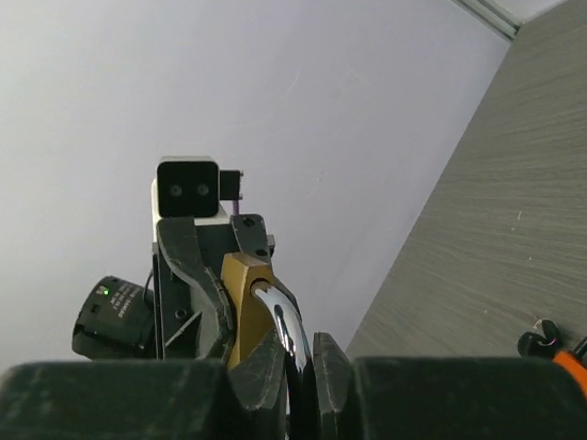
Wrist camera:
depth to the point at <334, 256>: 0.73 meters.
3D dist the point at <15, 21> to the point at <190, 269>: 0.59 meters.
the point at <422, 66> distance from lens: 0.69 meters.
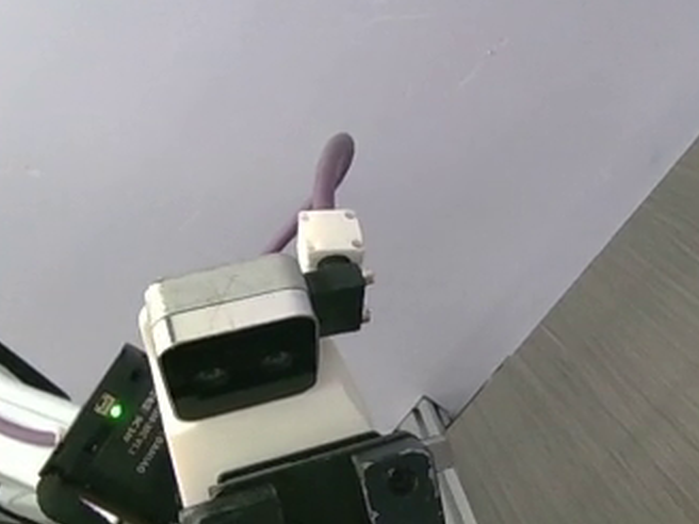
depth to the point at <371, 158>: 0.62 meters.
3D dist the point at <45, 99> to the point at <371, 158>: 0.22 meters.
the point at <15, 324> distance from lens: 0.62 meters.
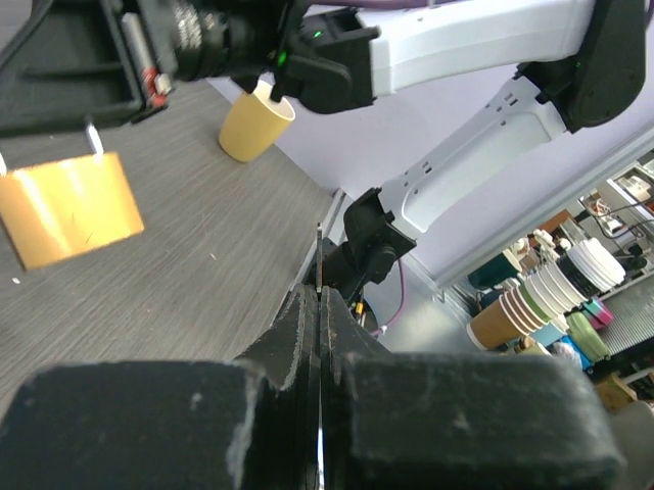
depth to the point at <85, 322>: 0.30 meters.
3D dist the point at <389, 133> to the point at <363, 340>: 0.69 meters.
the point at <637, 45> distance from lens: 0.32 meters.
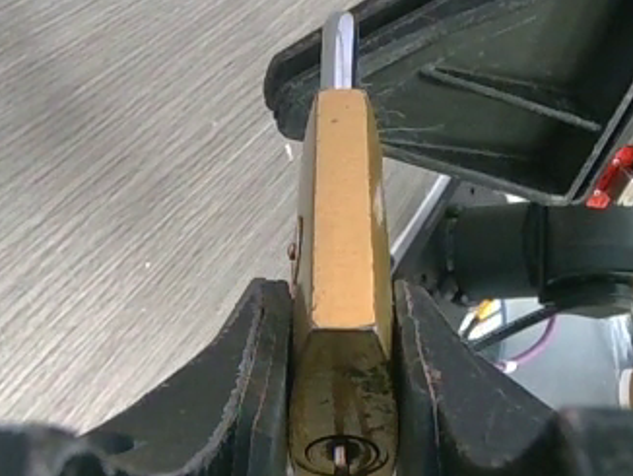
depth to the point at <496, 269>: 0.47 meters.
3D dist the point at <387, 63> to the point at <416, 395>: 0.10 meters.
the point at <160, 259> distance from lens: 0.32 meters.
